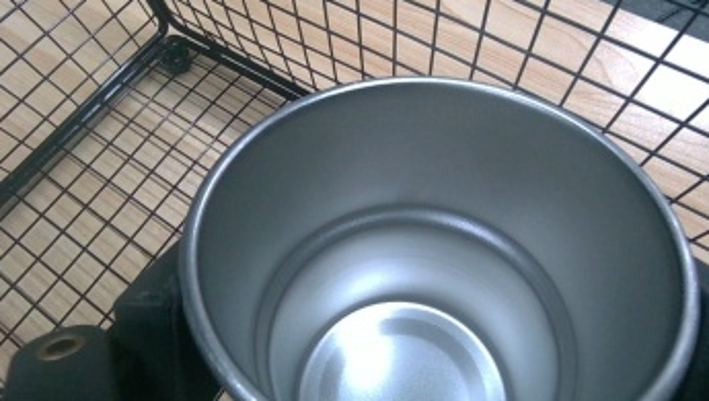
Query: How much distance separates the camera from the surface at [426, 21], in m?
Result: The camera is separated from the surface at [426, 21] by 0.213 meters.
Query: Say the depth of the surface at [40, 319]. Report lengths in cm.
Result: The surface at [40, 319] appears at a camera distance of 16.9 centimeters.
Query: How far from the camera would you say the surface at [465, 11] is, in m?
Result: The surface at [465, 11] sits 0.213 meters from the camera.
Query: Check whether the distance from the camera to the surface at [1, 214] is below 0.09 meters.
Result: no
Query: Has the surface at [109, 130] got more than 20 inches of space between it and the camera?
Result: no
